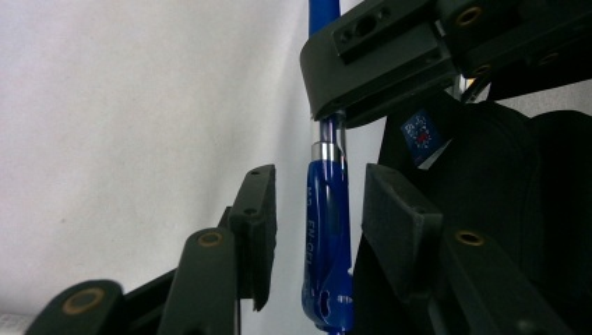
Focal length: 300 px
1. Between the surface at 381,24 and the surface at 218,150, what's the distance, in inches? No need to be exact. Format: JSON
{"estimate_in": 4}
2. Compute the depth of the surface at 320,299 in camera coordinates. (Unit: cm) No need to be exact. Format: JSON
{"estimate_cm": 8}
